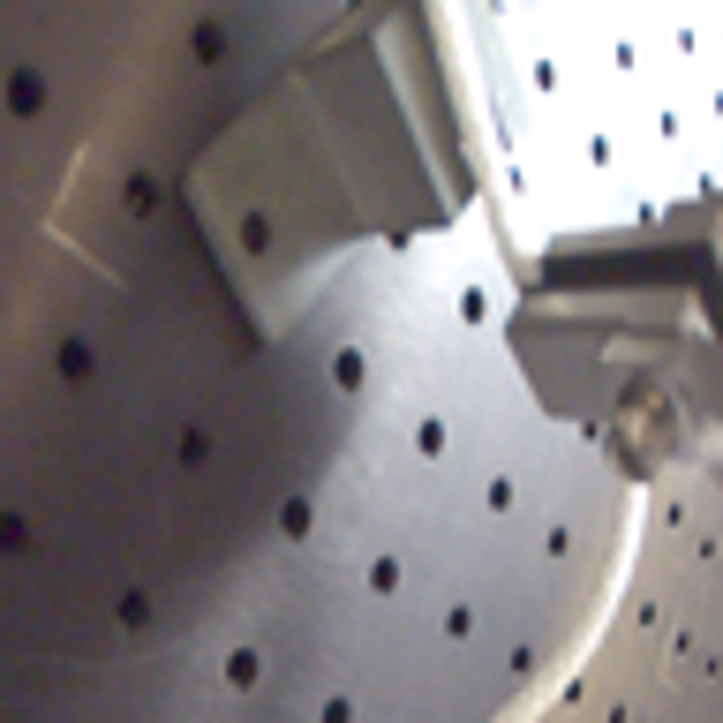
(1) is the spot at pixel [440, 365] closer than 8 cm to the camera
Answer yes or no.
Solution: No
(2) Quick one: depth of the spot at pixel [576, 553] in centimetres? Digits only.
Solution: 20.3
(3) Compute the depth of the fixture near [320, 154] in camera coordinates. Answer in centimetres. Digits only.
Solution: 14.9
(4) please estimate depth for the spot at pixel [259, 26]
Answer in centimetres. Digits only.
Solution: 14.4
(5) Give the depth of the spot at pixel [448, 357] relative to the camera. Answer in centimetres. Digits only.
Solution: 17.4
